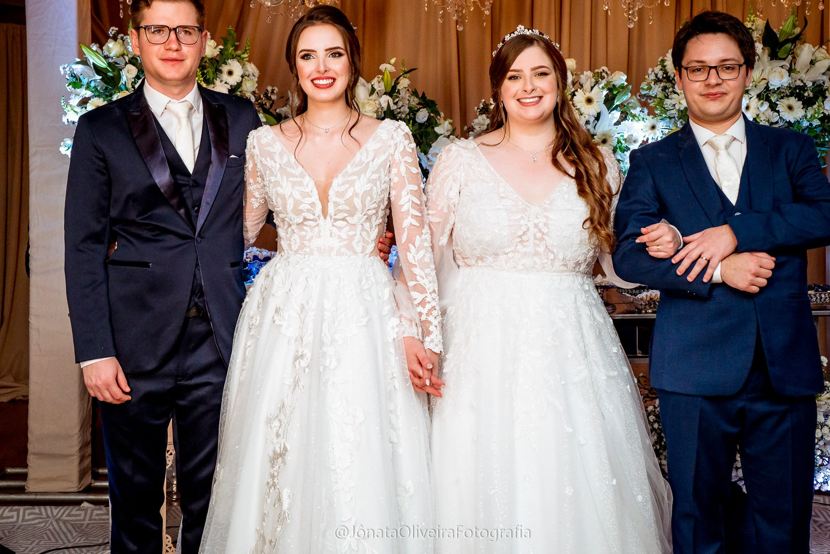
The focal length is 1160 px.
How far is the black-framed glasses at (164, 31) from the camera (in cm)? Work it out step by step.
Endpoints: (138, 28), (201, 29)
True size ~ 15.0 cm
Size in the image = sqrt((201 - 138)**2 + (29 - 28)**2) = 63 px
Distance from the camera = focal length * true size / size in the image = 1160 * 15.0 / 63 = 276.2 cm
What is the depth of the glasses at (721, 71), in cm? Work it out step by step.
Endpoints: (682, 69), (746, 65)
True size ~ 14.6 cm
Size in the image = sqrt((746 - 682)**2 + (69 - 65)**2) = 64 px
Distance from the camera = focal length * true size / size in the image = 1160 * 14.6 / 64 = 264.6 cm
